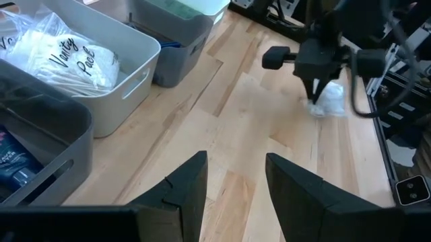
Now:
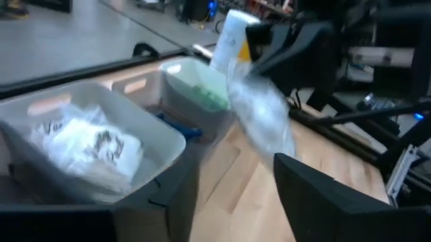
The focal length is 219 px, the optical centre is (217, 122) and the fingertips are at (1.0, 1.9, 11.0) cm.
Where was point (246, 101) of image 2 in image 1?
out of view
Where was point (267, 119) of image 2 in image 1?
out of view
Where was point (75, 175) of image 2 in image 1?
[47, 85]
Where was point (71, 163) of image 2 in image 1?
[37, 73]
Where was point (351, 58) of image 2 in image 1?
out of view
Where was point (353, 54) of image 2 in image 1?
out of view
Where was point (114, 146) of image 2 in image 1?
[84, 55]
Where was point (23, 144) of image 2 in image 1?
out of view
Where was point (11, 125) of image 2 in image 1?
out of view
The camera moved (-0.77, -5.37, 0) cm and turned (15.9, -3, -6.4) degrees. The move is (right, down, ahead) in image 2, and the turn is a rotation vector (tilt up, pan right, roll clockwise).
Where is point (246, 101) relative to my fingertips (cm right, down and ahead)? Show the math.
In image 1: out of view, so can't triangulate
Depth ≈ 16.6 cm
Right of the camera = (x − centre x) × depth ÷ focal length = (246 − 217) × 16.6 ÷ 219 = 2.2 cm
Down from the camera = (y − centre y) × depth ÷ focal length = (101 − 122) × 16.6 ÷ 219 = -1.6 cm
Offset = (right, down, depth) − fingertips = (2.2, -1.6, 16.6) − (1.0, 1.9, 11.0) = (1.2, -3.5, 5.6) cm
If I closed now, would that point be between the fingertips? no
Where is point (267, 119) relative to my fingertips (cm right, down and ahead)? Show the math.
In image 1: out of view, so can't triangulate
Depth ≈ 15.7 cm
Right of the camera = (x − centre x) × depth ÷ focal length = (267 − 217) × 15.7 ÷ 219 = 3.6 cm
Down from the camera = (y − centre y) × depth ÷ focal length = (119 − 122) × 15.7 ÷ 219 = -0.2 cm
Offset = (right, down, depth) − fingertips = (3.6, -0.2, 15.7) − (1.0, 1.9, 11.0) = (2.6, -2.1, 4.7) cm
If I closed now, would that point be between the fingertips? no
